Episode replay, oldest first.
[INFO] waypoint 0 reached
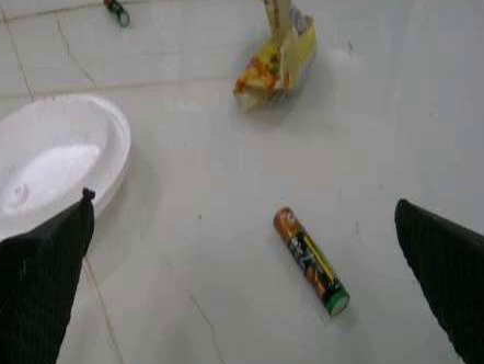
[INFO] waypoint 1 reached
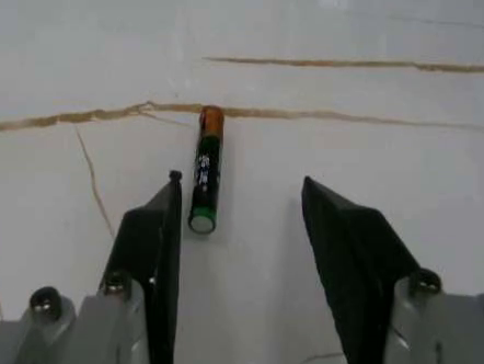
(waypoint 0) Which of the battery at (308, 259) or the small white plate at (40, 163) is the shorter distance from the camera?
battery
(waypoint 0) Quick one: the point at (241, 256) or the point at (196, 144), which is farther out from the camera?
point at (196, 144)
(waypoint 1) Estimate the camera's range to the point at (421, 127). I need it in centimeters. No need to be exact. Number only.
16
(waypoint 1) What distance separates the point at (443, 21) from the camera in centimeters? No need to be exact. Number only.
20
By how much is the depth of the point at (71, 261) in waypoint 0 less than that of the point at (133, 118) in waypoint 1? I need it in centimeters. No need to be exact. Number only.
5
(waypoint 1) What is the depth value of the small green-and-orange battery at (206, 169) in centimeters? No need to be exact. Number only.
12
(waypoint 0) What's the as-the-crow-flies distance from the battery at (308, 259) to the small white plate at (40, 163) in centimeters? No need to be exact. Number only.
18
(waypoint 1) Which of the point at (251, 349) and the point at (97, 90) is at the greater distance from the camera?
point at (97, 90)
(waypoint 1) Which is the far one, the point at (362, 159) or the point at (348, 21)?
point at (348, 21)
